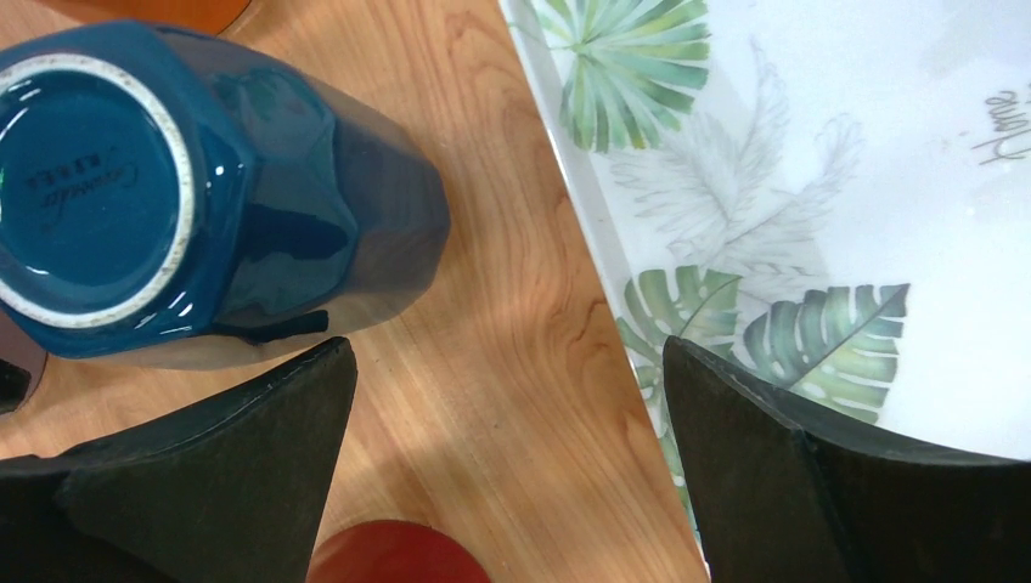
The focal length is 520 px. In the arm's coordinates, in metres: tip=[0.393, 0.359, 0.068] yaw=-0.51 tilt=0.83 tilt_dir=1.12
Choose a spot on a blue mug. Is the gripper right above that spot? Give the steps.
Blue mug: pixel (226, 218)
Going straight down, the gripper lands at: (503, 329)
Error right in the picture ≈ -0.037 m
Error up in the picture ≈ 0.033 m
Picture right, in the arm's axes = (cos(yaw), sin(yaw)) = (cos(-0.51), sin(-0.51)) = (0.873, -0.488)
Picture up, in the arm's axes = (-sin(yaw), cos(yaw)) = (0.488, 0.873)
Move = error right × picture right + error up × picture up = -0.037 × (0.873, -0.488) + 0.033 × (0.488, 0.873) = (-0.016, 0.047) m
Goal = tip + move = (0.393, 0.359) + (-0.016, 0.047) = (0.377, 0.406) m
Length of the move = √((-0.016)² + 0.047²) = 0.050 m
Lined up (within 0.02 m)? 0.050 ≥ 0.02, so no
